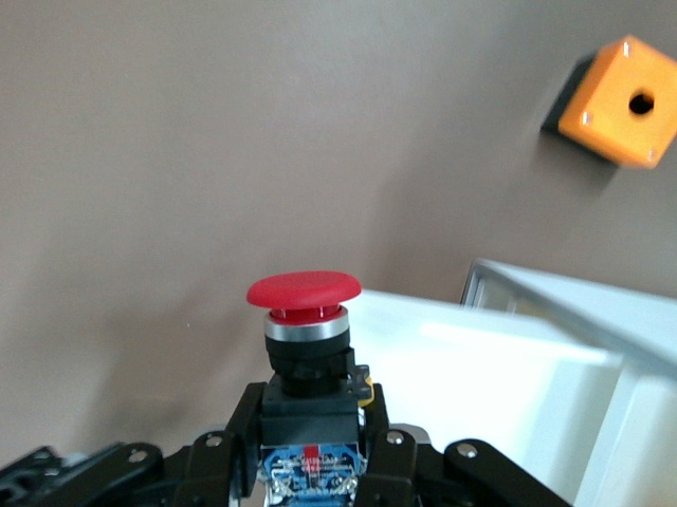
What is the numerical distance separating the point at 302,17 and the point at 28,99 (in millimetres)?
267

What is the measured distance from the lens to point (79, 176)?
0.396m

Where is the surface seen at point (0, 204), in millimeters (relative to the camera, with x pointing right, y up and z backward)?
(-338, 50, -402)

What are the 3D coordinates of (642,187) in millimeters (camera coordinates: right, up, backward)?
(297, 67, -399)

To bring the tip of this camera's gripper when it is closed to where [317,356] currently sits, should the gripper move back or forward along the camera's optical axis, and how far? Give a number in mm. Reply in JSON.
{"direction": "back", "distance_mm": 19}

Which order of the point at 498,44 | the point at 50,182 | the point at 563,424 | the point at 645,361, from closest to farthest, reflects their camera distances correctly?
the point at 645,361, the point at 563,424, the point at 498,44, the point at 50,182

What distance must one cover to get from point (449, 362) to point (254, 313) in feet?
0.720

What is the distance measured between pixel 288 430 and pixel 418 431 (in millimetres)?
45

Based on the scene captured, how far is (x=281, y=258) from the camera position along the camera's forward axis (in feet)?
1.370

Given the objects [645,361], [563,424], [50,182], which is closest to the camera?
[645,361]

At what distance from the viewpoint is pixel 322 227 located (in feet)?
1.348

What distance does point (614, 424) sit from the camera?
27.5 cm

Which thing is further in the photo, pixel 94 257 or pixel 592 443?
pixel 94 257

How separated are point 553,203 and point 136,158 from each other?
411mm

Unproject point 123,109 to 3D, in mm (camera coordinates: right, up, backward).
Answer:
(-206, 138, -383)

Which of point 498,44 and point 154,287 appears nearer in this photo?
point 498,44

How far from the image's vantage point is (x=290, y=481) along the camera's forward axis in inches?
5.67

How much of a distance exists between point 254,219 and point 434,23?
9.72 inches

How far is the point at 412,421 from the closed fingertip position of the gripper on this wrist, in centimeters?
15.9

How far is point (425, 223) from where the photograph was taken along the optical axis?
41.1 centimetres

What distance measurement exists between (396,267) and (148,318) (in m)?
0.264

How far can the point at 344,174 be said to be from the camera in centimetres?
39.9

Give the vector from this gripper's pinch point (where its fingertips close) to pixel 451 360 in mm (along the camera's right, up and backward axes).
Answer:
(87, -14, -121)

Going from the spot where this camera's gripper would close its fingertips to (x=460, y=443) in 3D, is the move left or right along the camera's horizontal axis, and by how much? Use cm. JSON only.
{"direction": "right", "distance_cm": 4.3}

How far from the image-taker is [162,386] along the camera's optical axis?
0.445 metres

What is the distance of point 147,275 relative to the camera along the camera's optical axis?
16.45 inches

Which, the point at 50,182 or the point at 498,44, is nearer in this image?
the point at 498,44
